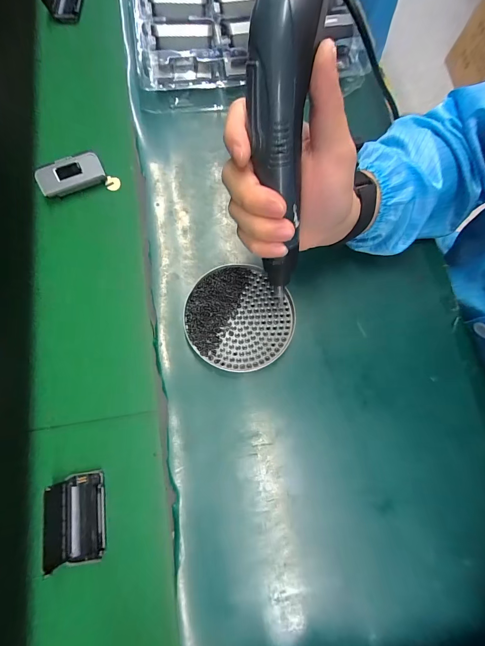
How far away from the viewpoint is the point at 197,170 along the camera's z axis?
1.252 ft

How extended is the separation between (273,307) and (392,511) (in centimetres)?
23.0

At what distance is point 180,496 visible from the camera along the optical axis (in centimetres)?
29.2

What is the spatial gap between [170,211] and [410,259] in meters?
0.296

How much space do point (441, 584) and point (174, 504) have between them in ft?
0.843

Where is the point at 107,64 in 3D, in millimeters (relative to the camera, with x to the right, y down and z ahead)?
(-189, -363, 420)

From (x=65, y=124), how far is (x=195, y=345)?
40.6cm

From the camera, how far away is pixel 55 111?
446mm

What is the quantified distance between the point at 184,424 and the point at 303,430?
0.392ft

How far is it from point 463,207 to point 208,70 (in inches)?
14.26

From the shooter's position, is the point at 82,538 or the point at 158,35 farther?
the point at 158,35

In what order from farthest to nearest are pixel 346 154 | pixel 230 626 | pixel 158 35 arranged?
pixel 158 35, pixel 230 626, pixel 346 154

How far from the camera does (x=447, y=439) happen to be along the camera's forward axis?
1.053 ft

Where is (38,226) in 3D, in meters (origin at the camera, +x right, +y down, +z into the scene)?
(-0.242, -0.115, 0.360)

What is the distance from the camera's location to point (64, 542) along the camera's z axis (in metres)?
0.284

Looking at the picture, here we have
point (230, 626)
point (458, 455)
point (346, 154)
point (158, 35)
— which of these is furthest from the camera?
point (158, 35)

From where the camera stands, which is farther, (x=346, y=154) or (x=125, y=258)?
(x=125, y=258)

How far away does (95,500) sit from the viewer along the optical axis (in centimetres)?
29.9

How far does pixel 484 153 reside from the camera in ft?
0.996

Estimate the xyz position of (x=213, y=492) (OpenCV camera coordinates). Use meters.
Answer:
(-0.028, 0.161, 0.296)

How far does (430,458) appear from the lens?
1.035 ft

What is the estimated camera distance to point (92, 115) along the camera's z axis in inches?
16.93

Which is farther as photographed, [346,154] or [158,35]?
[158,35]
